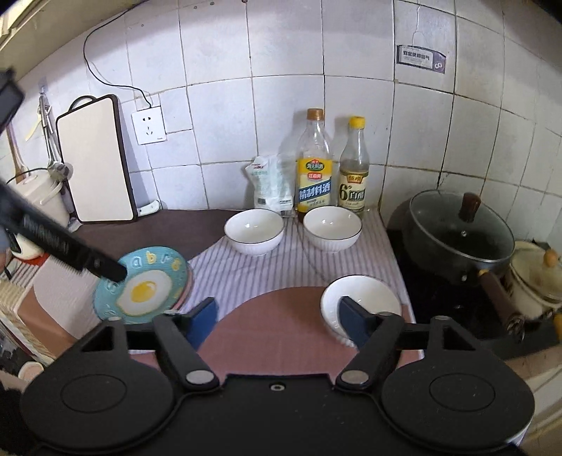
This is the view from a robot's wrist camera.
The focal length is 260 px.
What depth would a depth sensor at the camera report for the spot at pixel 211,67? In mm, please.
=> 444
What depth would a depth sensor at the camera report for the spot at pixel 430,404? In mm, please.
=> 42
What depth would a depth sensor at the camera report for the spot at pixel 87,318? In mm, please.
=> 399
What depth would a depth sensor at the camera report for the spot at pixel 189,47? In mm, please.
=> 412
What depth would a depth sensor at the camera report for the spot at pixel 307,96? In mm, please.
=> 471
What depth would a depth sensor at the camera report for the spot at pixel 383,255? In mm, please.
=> 494
